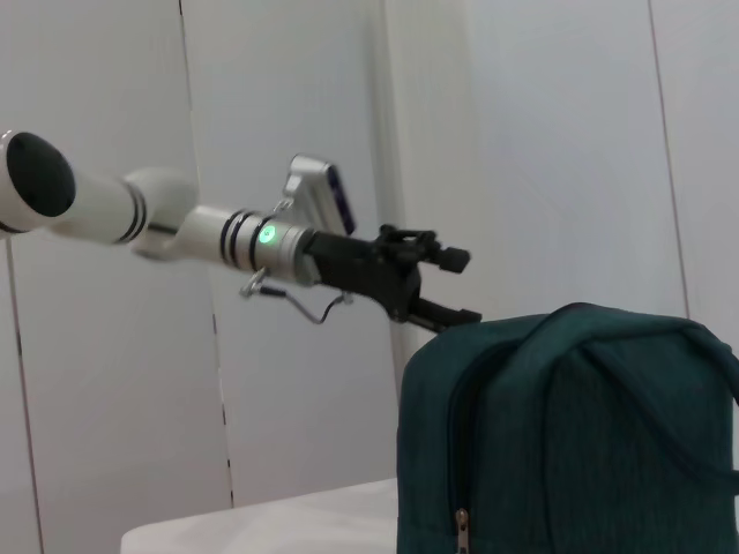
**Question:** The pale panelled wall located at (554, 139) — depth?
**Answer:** Around 87.7 centimeters.

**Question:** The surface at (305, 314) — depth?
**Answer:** Around 137.2 centimeters.

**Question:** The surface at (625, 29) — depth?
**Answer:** Around 75.1 centimeters.

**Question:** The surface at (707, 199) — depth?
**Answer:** Around 67.6 centimeters.

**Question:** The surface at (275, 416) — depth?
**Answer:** Around 139.9 centimeters.

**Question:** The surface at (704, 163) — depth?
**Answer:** Around 67.5 centimeters.

